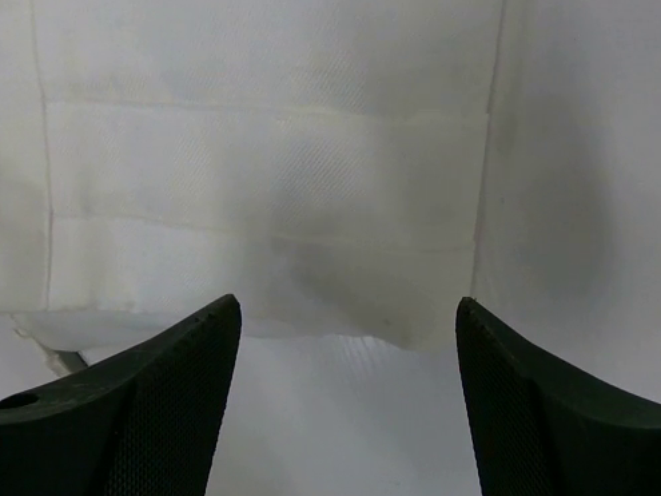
> Of pixel (466, 480) and pixel (391, 135), which one is farther from the camera?
Pixel (466, 480)
> What's the distance between pixel (578, 443) and the folded layers @ (262, 137)?
About 13.7cm
> Please tell me the depth of pixel (560, 439) as seen from the camera.
About 6.5cm
